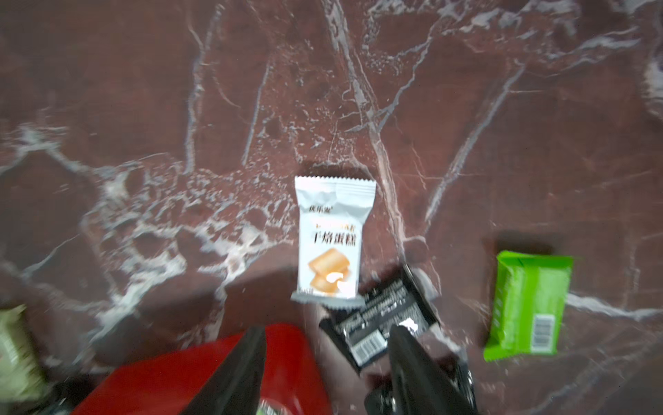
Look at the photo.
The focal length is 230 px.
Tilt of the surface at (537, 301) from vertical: 88°
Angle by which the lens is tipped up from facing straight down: 12°
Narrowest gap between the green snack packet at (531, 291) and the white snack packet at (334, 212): 10 centimeters
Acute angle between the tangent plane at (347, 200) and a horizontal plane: 8°
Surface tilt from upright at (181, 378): 2°
